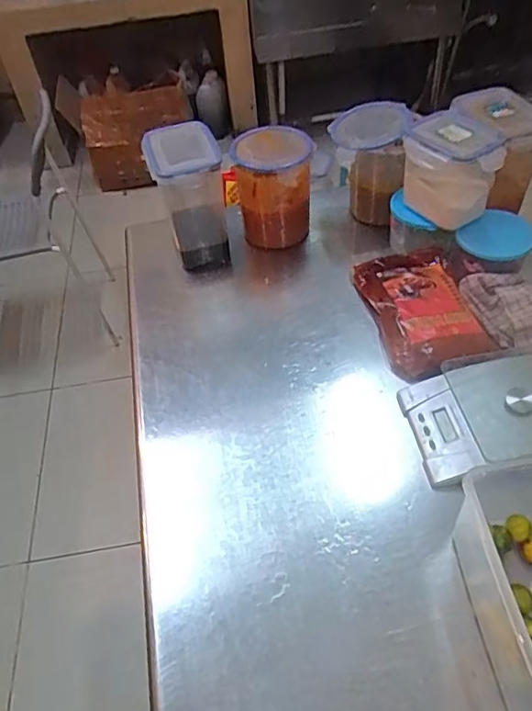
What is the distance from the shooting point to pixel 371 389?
749mm

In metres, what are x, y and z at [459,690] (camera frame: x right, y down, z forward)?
(0.181, 0.313, 0.525)

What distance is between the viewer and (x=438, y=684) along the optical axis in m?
0.530

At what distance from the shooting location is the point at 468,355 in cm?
72.4

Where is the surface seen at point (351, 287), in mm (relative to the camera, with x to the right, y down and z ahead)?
(135, -108, 884)

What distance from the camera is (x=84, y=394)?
1.873 metres

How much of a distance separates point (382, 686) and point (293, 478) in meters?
0.233

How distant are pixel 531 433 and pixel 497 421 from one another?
38 millimetres

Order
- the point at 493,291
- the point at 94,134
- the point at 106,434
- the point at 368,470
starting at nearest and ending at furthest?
the point at 368,470, the point at 493,291, the point at 106,434, the point at 94,134

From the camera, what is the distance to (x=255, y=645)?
1.834 feet

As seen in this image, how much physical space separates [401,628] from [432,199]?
23.45 inches

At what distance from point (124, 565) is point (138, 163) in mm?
1634

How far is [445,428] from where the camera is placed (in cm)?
68.6

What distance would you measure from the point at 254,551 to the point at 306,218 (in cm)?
55.5

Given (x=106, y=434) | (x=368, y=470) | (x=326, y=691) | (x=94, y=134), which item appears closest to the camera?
(x=326, y=691)

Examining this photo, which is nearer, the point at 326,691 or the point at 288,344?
the point at 326,691

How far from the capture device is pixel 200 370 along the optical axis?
0.799m

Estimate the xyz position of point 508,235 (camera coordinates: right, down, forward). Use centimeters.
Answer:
(35.7, -17.6, 82.5)

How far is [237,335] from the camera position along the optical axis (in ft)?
2.802

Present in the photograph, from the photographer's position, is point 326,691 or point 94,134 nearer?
point 326,691

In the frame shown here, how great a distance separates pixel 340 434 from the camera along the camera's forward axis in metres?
0.713

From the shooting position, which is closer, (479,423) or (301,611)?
(301,611)

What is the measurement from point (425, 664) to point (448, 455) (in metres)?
0.227
